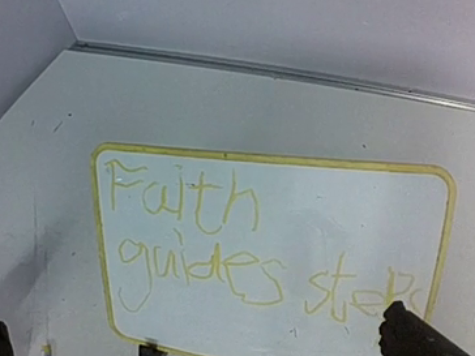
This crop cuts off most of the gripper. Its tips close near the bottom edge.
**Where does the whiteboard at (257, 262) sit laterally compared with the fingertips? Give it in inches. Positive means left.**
-2.0

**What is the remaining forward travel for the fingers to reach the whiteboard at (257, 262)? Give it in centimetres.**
20.1

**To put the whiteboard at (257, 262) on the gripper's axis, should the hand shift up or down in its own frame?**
down

